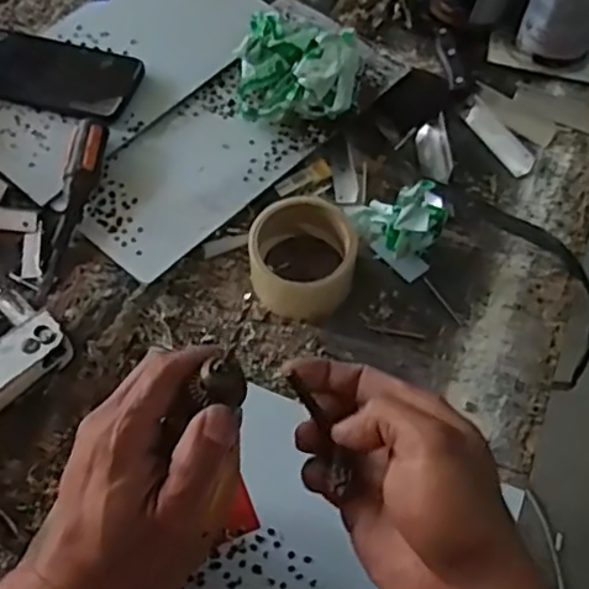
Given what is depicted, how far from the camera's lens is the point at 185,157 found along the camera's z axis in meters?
0.648

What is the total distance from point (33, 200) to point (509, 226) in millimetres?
421

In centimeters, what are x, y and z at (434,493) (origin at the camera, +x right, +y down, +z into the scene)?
(5.8, 8.3, 29.4)

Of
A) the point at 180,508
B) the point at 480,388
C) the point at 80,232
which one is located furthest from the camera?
the point at 80,232

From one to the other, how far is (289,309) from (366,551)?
0.269 meters

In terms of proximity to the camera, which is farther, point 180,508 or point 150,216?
point 150,216

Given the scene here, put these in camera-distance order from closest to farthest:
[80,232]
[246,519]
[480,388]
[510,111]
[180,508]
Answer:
1. [180,508]
2. [246,519]
3. [480,388]
4. [80,232]
5. [510,111]

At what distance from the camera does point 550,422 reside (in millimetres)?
1565

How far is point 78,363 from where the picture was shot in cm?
54.1

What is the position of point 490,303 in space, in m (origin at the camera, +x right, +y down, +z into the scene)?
(0.165, 0.007, 0.589)

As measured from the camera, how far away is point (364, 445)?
1.067 ft

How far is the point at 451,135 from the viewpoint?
0.682m

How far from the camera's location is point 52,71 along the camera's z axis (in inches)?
27.09

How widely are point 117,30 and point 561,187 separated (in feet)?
1.529

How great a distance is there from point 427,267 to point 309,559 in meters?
0.259

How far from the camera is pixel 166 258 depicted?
593 mm

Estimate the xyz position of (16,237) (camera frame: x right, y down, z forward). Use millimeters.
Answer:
(-238, -49, 613)

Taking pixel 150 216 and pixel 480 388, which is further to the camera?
pixel 150 216

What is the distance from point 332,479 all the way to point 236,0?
0.580 meters

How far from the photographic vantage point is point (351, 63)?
0.635 metres

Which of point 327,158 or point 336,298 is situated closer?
point 336,298

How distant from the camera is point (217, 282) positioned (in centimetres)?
60.1
